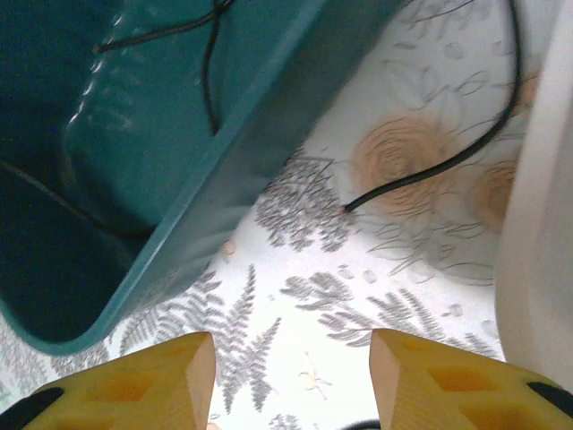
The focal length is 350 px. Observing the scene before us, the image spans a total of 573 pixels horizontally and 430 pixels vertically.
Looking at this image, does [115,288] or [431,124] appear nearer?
[431,124]

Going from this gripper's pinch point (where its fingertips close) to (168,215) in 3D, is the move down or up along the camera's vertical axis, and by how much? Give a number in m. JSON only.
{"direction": "up", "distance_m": 0.035}

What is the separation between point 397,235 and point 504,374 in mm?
79

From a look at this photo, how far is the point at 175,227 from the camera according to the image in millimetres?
106

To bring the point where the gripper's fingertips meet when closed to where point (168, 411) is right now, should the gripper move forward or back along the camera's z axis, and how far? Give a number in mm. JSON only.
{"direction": "back", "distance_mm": 32}

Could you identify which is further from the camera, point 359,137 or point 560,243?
point 359,137

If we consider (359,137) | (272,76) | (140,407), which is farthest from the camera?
(359,137)

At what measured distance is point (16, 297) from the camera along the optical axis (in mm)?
152

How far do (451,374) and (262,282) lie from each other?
108mm

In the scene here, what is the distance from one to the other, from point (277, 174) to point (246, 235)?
0.034 meters

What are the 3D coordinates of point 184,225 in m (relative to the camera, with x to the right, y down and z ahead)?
(-0.033, 0.003, 0.110)

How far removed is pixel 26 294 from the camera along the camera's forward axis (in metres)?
0.156

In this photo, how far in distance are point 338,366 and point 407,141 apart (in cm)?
10.0

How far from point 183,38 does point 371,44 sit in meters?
0.103

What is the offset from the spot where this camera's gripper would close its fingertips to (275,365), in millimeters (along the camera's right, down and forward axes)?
(-8, 36, 73)

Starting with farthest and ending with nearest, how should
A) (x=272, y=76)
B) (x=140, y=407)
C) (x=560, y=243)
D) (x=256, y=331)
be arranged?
(x=256, y=331)
(x=560, y=243)
(x=272, y=76)
(x=140, y=407)

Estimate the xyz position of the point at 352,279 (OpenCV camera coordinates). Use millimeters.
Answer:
(27, 28, 150)

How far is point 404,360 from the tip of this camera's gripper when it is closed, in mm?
32

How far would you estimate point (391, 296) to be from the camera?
0.142 metres

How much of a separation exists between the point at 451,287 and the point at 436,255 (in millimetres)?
13

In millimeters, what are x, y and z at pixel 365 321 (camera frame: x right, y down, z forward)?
(32, 45, 147)

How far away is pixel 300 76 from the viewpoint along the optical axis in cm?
10.5

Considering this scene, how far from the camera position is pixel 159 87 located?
0.634 feet

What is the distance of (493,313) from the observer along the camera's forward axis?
0.415ft

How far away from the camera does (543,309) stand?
11.4 cm

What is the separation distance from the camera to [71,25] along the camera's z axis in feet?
0.616

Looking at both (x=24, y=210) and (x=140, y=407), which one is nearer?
(x=140, y=407)
